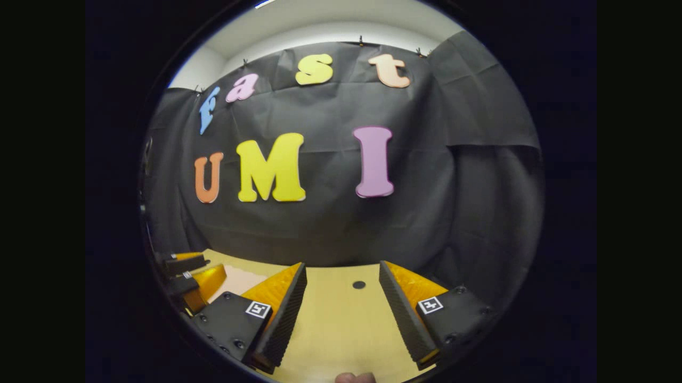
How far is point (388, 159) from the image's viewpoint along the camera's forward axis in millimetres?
701

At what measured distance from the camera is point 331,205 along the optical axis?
2.423 ft

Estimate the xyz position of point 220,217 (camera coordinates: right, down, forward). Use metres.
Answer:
(-0.609, 0.055, 0.759)

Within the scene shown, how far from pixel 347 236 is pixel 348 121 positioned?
58.2 centimetres

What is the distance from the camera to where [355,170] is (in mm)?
710

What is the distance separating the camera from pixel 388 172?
712 millimetres

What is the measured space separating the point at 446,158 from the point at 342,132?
0.514 m

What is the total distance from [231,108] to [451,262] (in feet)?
4.936

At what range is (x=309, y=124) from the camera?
676 millimetres

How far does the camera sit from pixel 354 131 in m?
0.679

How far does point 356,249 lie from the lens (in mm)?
791

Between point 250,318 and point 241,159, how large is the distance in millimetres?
826

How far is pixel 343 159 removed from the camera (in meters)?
0.704

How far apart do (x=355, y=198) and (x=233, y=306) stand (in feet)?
2.262

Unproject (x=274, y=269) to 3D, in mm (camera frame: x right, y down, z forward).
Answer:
(-312, 339, 762)

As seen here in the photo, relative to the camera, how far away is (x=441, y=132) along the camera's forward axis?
0.683 meters

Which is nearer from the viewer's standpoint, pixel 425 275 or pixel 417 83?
pixel 417 83

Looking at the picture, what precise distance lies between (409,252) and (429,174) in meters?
0.439

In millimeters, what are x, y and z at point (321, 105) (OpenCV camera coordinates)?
(-78, -523, 658)
